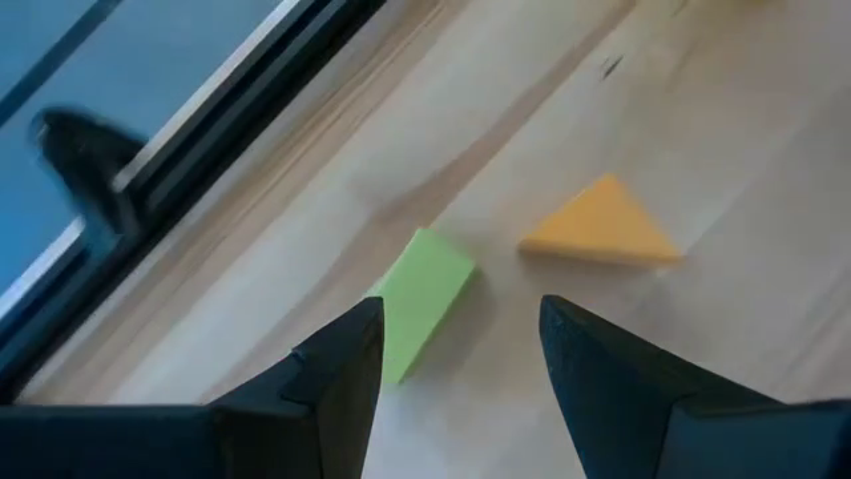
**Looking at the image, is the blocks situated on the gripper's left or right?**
left

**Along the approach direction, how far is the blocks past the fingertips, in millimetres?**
66 mm

